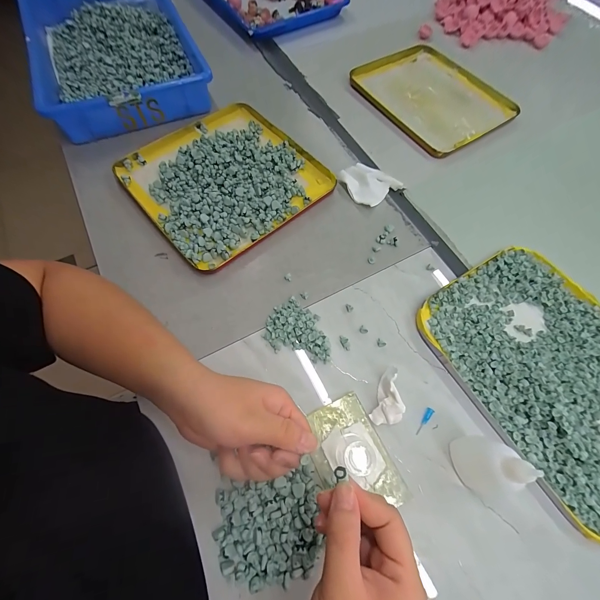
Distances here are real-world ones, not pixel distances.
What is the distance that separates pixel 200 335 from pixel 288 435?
17.0 centimetres

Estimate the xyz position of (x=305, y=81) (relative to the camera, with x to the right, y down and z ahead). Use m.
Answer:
(0.011, -0.422, 0.553)

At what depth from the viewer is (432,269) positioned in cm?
37.0

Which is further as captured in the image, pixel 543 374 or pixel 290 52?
pixel 290 52

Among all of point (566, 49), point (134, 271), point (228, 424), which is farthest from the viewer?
point (566, 49)

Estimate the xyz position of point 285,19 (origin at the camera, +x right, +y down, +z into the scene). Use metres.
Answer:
(-0.029, -0.566, 0.578)

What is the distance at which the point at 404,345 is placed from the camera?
33.3 centimetres

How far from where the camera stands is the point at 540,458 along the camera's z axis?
276mm

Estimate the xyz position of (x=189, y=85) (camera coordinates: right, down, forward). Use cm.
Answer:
(-17.5, -33.8, 45.1)

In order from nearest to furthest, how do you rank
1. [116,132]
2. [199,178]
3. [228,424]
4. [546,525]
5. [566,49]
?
[228,424] < [546,525] < [199,178] < [116,132] < [566,49]

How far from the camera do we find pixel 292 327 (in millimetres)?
329

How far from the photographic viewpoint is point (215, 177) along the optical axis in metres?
0.41

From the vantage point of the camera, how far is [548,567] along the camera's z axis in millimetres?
250

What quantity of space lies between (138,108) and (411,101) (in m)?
0.46

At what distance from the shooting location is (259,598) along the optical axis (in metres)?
0.24

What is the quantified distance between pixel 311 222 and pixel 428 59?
45.7 cm

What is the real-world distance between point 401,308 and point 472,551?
23.6cm

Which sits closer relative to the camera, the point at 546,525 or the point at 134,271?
the point at 546,525

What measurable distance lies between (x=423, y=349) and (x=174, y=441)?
28.3cm

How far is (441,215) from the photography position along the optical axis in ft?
1.56

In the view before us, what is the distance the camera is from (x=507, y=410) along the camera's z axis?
0.29 meters

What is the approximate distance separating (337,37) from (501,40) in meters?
0.34

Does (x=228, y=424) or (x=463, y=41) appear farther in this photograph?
(x=463, y=41)
